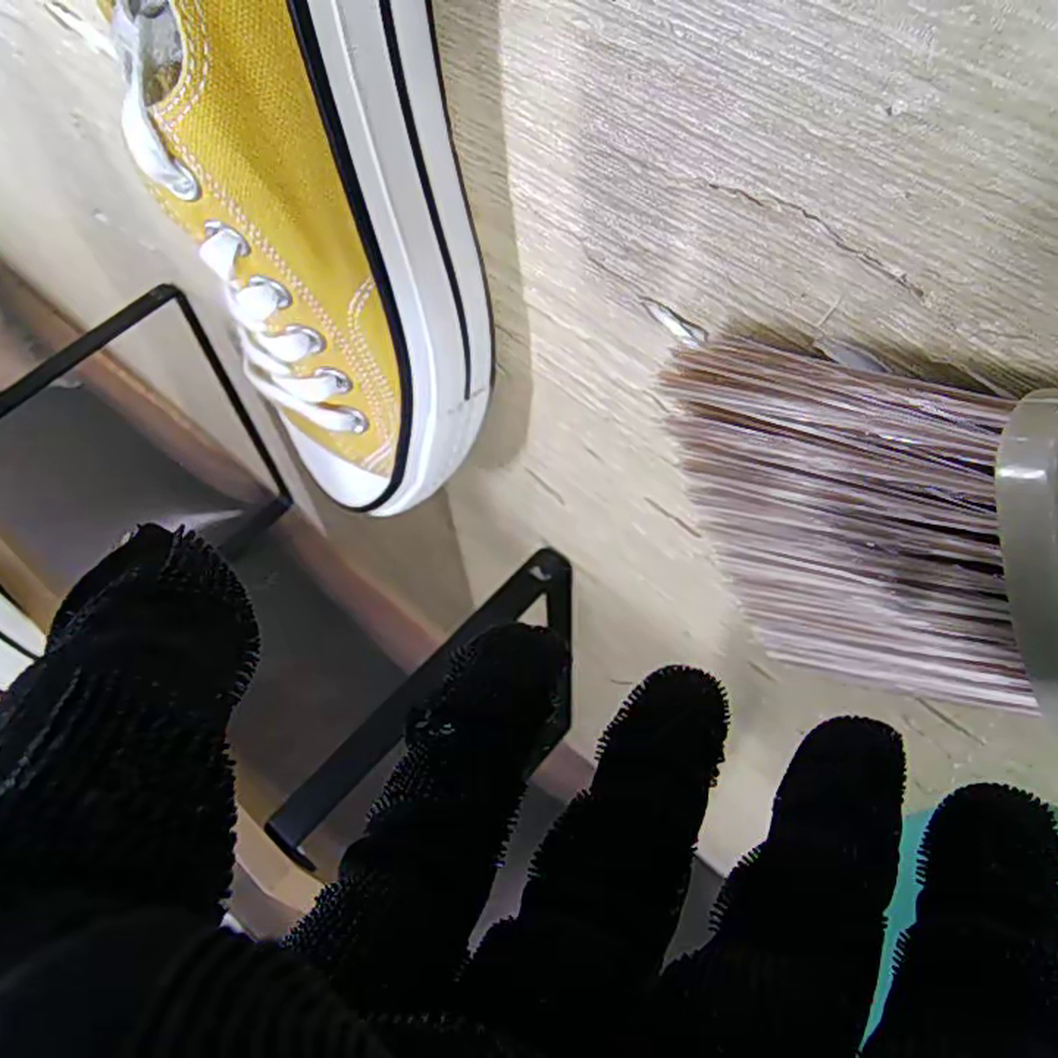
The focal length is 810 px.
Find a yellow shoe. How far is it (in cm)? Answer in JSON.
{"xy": [285, 100], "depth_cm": 16.5}
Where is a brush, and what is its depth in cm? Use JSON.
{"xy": [913, 504], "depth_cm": 14.7}
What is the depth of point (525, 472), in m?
0.29
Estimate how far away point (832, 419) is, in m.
0.15
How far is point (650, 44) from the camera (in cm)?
14.0
